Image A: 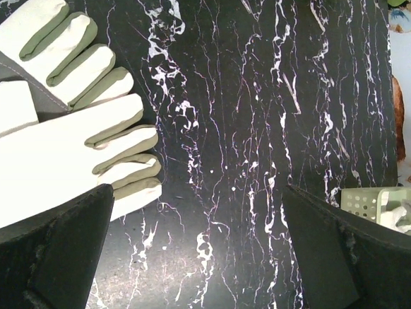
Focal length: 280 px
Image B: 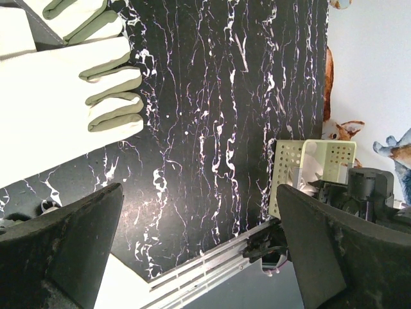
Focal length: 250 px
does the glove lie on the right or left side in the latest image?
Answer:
left
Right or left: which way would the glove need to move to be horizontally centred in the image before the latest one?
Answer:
right
